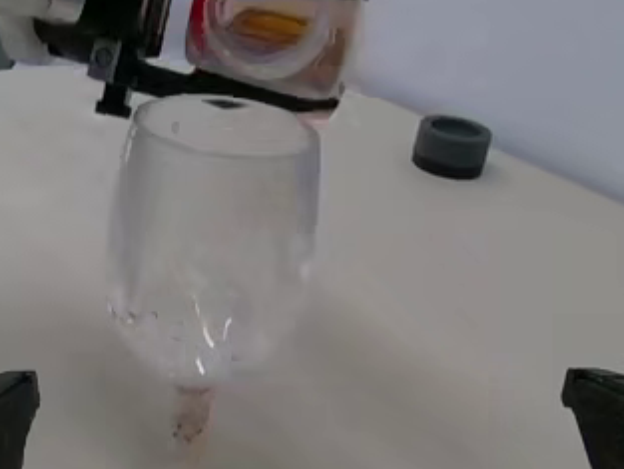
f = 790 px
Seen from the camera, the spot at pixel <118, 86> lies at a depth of 11.2 in.
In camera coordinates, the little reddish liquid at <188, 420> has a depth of 11.0 in.
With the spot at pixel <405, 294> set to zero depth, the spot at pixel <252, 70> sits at -9.3 in.
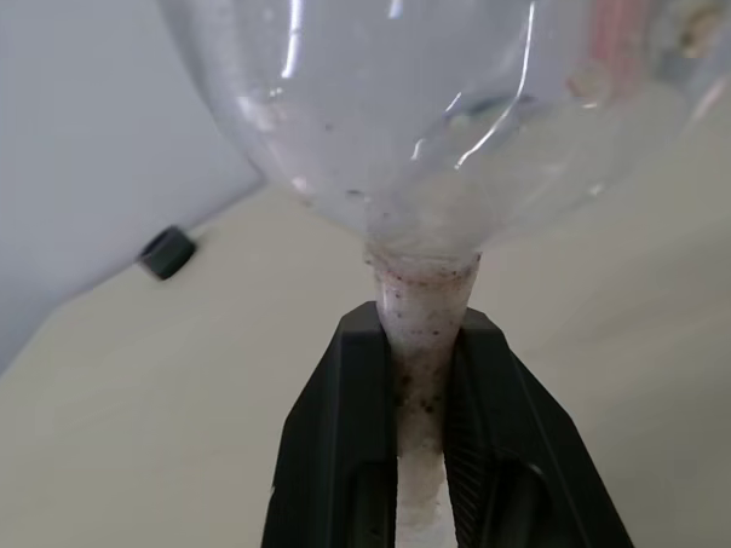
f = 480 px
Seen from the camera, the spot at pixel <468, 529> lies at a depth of 2.7 in.
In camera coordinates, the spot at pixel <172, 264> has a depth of 21.4 in.
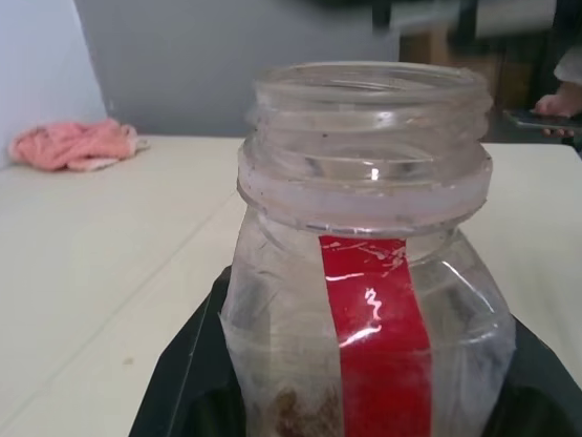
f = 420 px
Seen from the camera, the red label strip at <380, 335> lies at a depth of 2.2 in.
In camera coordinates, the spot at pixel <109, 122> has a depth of 26.9 in.
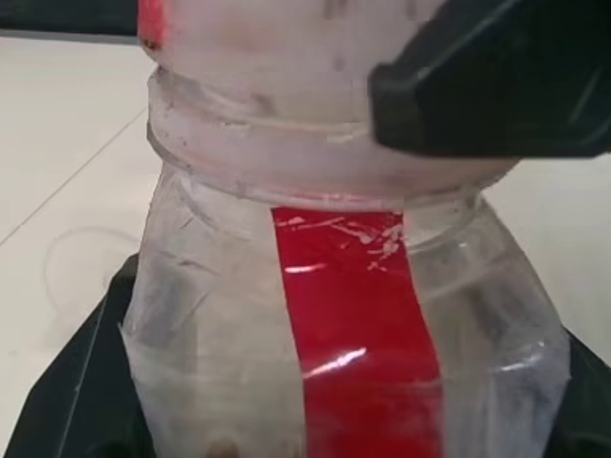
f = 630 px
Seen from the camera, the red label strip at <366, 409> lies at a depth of 2.3 in.
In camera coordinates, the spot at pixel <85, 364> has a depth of 2.5 in.
